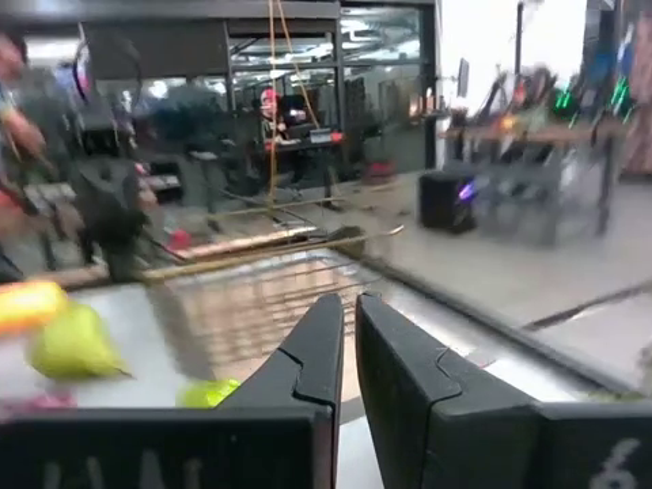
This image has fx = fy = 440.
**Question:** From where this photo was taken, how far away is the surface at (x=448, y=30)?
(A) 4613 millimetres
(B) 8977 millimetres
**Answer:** A

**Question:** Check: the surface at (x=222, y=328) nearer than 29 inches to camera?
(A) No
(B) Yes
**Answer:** B

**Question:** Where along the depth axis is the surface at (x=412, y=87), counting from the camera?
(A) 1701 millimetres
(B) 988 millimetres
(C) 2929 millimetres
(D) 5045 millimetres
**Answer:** D

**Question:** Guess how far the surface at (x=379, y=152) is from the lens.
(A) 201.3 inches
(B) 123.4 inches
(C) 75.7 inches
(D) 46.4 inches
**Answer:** A

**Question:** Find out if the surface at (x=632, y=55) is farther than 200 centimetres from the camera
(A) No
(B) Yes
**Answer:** B

